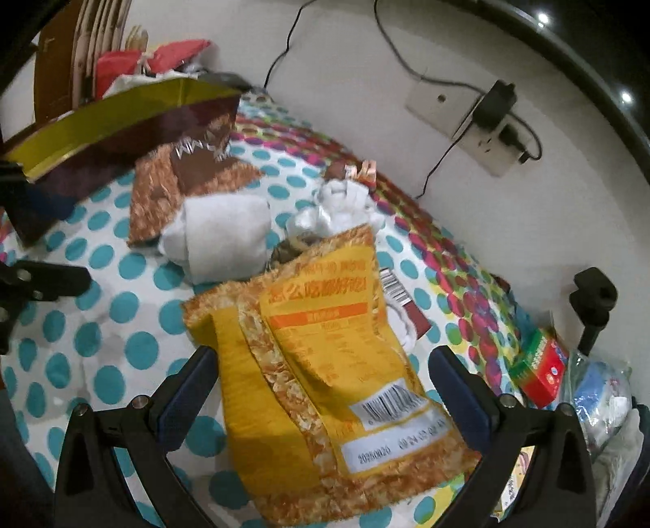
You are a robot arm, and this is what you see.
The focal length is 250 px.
What's the camera's distance to pixel (x=523, y=326)? 11.0 in.
Depth reading at pixel (x=445, y=83)? 9.2 in.
Which lies at the greater depth: pixel (x=248, y=354) or pixel (x=454, y=299)? Pixel (x=454, y=299).
